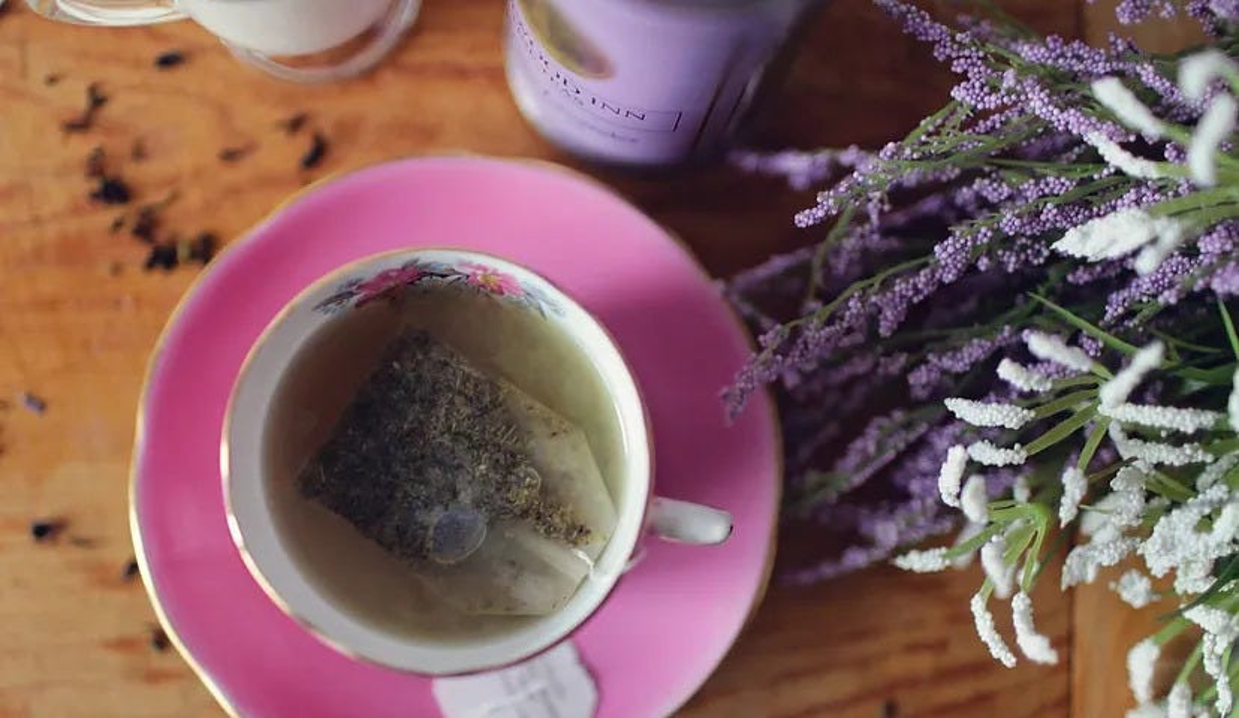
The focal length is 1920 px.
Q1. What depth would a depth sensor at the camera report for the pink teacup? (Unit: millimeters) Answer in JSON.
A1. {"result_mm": 414}

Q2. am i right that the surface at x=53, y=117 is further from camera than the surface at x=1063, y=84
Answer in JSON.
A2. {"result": true}

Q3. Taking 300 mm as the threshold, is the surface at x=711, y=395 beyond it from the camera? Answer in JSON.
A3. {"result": true}

